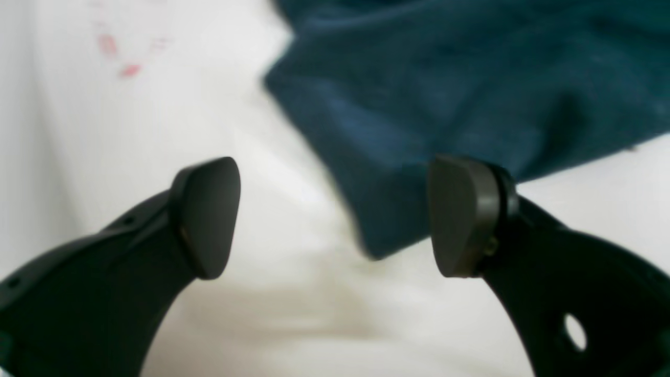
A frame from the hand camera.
| pixel (552, 176) to the shirt located at (450, 94) straight line | 0.059 m |
| the shirt located at (450, 94) or pixel (359, 191) nearer camera | The shirt located at (450, 94) |
| farther one between pixel (248, 32) and pixel (410, 315) | Pixel (248, 32) |
| pixel (465, 306) z distance from camera | 0.152 m |
| closer: pixel (292, 15) or pixel (552, 176) | Pixel (552, 176) |
| distance camera to pixel (293, 93) | 0.185 m |
